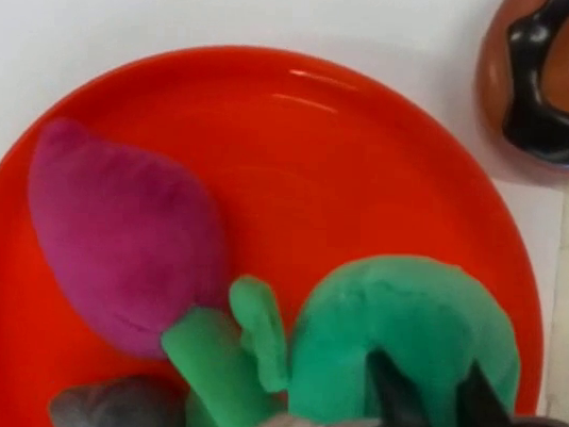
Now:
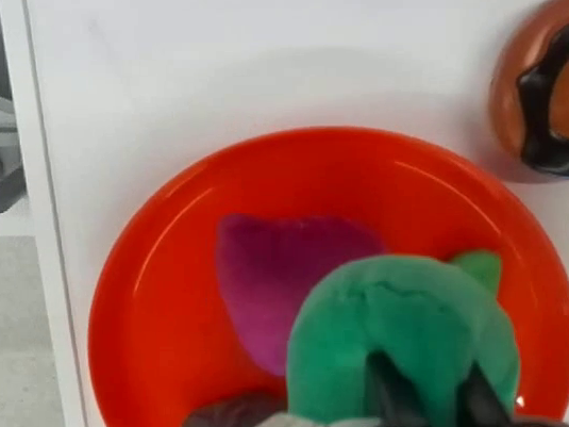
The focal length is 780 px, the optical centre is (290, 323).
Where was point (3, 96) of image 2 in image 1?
hidden
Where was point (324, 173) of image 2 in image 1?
[273, 122]
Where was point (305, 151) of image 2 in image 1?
[254, 88]
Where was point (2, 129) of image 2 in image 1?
hidden
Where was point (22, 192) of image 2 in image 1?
out of view
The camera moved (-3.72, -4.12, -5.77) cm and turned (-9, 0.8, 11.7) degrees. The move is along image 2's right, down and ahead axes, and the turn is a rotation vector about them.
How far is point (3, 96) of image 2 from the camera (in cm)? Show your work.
In image 1: hidden, so can't triangulate
Depth: about 64.2 cm
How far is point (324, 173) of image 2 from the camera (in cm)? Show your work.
In image 1: (273, 122)
Lens distortion: small
Without the rotation = (273, 122) rotated by (9, -0.8, -11.7) degrees = (205, -5)
Parallax in y = -5 - 173 = -178 px
Pixels from centre = -5 - 323 = -328 px
Depth = (focal length * move down - pixels from centre * move ahead) / parallax = (780 * (-4.12) - (-328) * (-5.77)) / (-178) = (-3213.6 - 1892.56) / (-178) = -5106.16 / (-178) = 28.7 cm
